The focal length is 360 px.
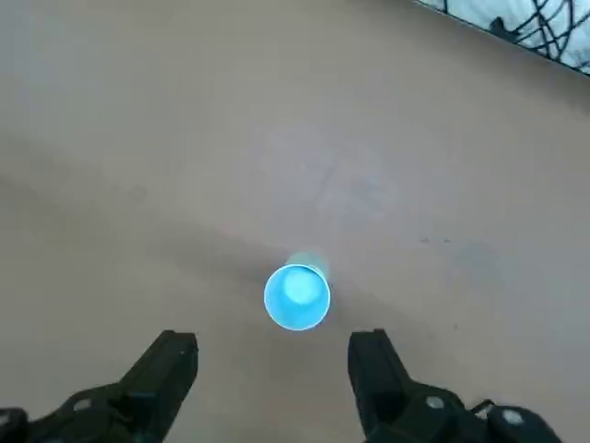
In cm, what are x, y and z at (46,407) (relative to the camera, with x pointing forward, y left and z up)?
(59.9, 42.5, -30.8)

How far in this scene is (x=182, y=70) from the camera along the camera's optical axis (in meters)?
0.573

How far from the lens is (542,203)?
555 mm

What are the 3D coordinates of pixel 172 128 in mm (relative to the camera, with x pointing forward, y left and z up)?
(577, 203, 157)

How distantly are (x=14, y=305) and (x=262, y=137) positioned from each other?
1.652 ft

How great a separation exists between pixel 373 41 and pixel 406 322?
0.447 m

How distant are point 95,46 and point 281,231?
429 millimetres

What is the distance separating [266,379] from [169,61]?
541 mm

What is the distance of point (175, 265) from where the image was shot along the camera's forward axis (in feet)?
1.912

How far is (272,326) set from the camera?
0.578m

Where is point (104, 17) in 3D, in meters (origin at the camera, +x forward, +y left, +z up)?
(0.576, 0.315, 0.339)

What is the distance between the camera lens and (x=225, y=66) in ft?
1.869

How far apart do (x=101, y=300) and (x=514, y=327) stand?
673 mm

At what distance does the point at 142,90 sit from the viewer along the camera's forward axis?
0.577 meters

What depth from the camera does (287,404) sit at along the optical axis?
1.907ft

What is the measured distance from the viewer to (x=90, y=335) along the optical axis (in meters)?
0.592

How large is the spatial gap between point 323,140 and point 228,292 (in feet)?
0.943

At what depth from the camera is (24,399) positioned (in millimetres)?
600
